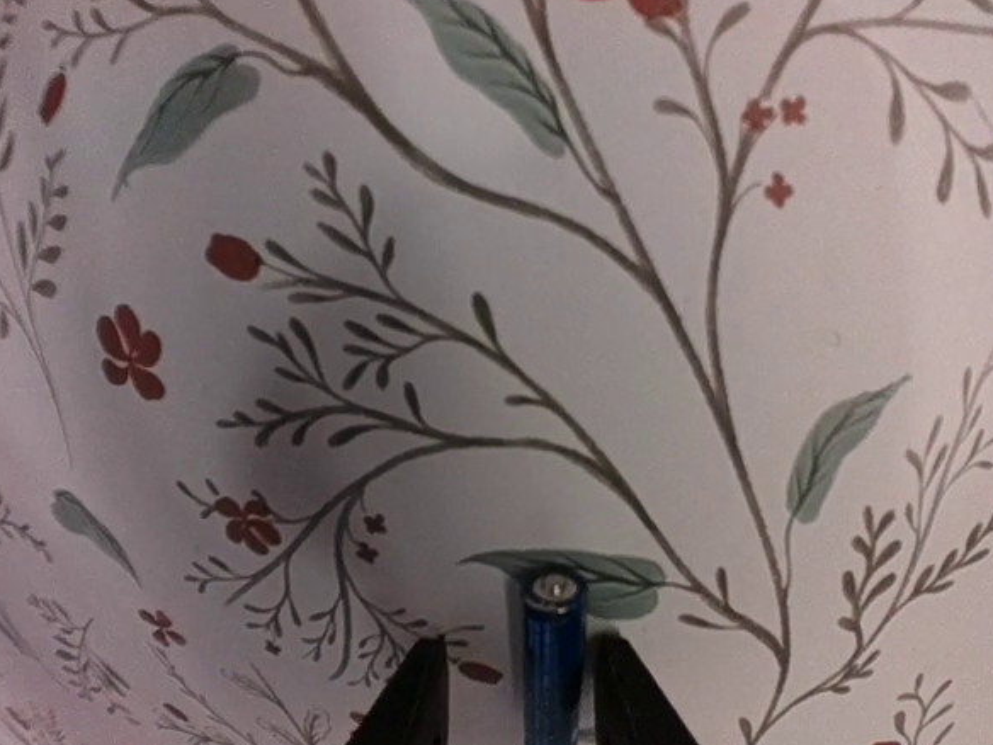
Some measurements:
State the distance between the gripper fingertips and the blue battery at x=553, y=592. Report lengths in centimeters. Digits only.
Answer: 2.0
